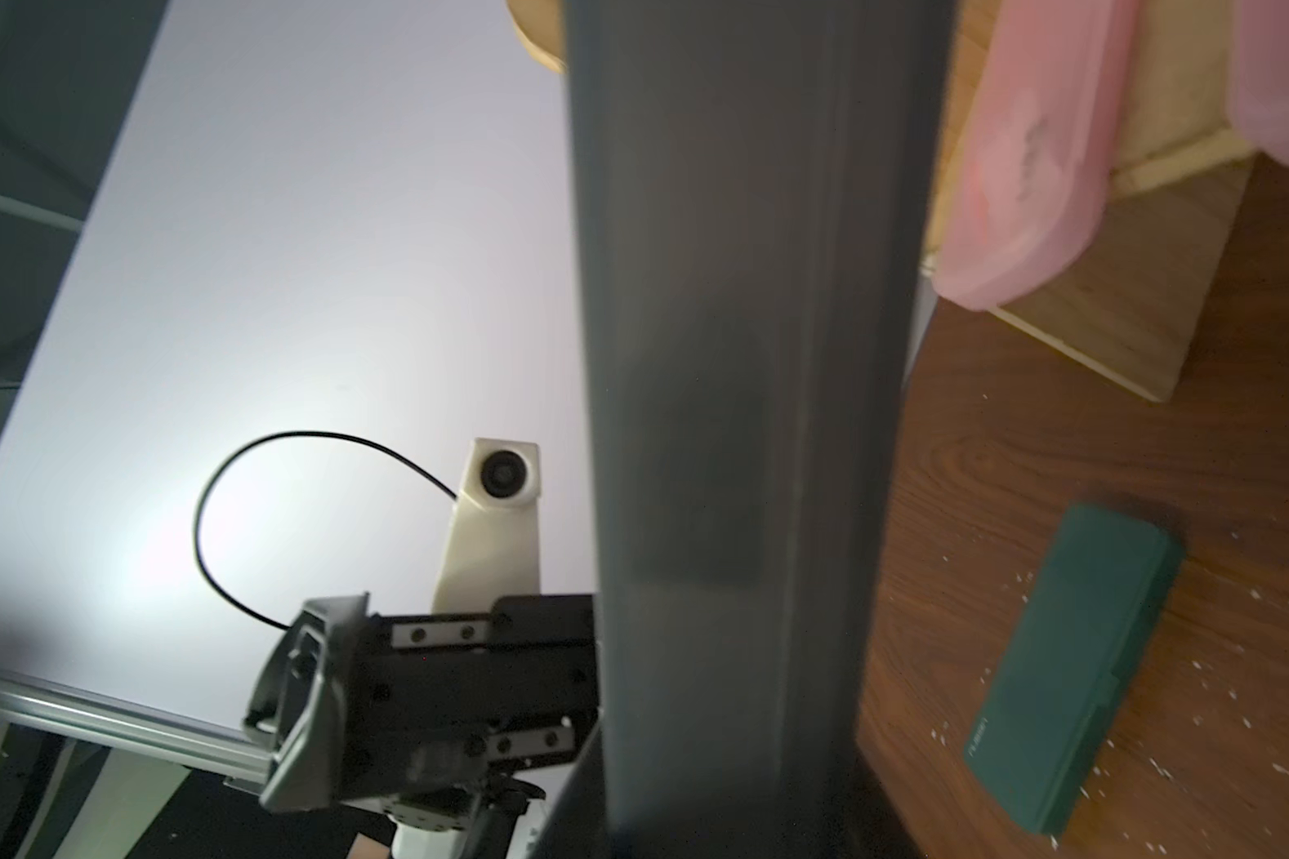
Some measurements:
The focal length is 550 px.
Is the pink case at pixel (1042, 218) most distant from the right or left edge of the photo? Format: JSON
=> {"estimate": "left"}
To spot the green case at pixel (1108, 571) near the beginning of an edge-to-edge sweep of the photo, should the sweep begin at the left or right edge? Format: JSON
=> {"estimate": "right"}
If this image were split down the middle into two tiles, which tile would lack the part of the pink case at pixel (1042, 218), right or left? Format: JSON
=> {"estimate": "left"}
